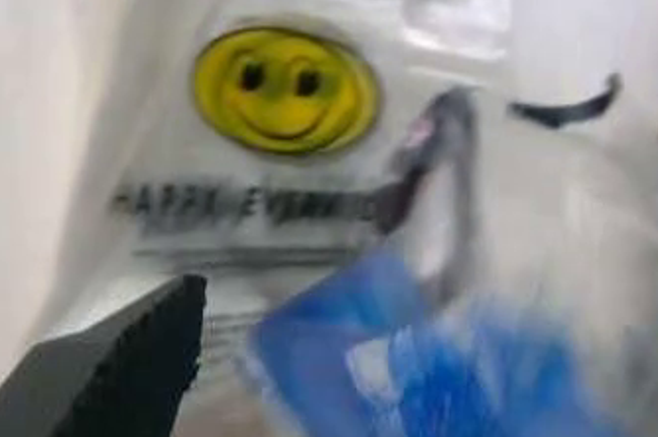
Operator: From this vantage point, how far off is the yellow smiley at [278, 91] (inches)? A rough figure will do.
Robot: approximately 16in
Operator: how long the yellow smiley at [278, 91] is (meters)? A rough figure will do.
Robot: approximately 0.12m
